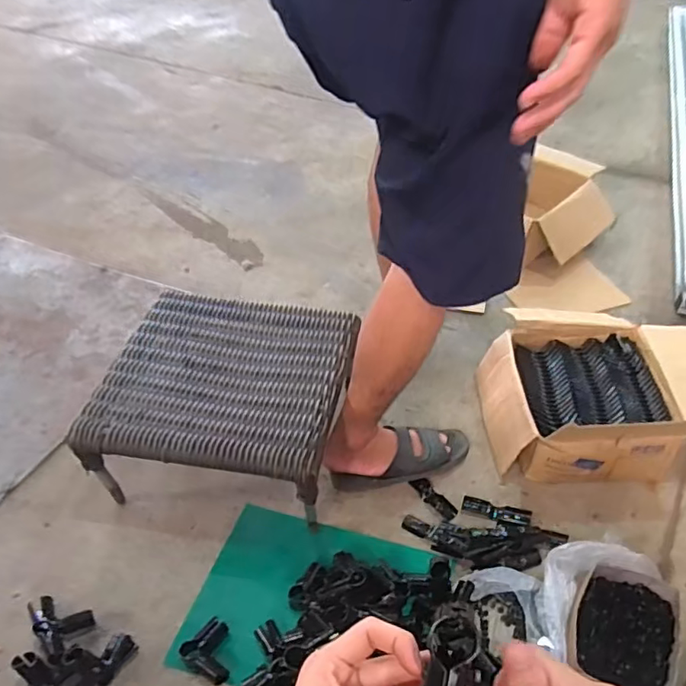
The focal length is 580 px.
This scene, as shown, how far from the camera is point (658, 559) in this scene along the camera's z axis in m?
0.941

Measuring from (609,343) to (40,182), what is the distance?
179.6 cm

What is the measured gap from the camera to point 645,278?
159.2cm

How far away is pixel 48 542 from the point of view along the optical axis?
100.1 centimetres

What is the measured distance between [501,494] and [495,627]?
0.269 meters

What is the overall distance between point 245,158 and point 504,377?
1.378 m

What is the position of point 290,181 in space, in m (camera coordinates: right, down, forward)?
(-0.159, -0.485, 2.037)

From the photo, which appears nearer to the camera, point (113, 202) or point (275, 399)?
point (275, 399)

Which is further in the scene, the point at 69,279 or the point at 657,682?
the point at 69,279

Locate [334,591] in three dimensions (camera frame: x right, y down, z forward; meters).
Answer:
(-0.012, 0.393, 0.843)

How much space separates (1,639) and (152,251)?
1091mm

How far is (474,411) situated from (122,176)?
1423 mm

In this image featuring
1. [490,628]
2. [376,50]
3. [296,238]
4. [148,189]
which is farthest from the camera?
[148,189]

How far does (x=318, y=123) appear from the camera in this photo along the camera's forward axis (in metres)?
2.376

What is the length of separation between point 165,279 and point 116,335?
0.247m

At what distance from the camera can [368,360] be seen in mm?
929

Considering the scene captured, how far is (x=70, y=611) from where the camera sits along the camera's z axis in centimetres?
88.7

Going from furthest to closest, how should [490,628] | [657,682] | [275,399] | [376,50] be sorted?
1. [275,399]
2. [490,628]
3. [657,682]
4. [376,50]

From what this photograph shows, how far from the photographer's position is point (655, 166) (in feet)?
6.737

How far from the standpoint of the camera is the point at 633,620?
811 millimetres

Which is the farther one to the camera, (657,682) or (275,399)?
(275,399)

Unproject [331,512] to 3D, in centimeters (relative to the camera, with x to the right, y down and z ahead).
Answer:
(-1.8, 32.4, 103.9)

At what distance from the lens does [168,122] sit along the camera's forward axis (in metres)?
2.388
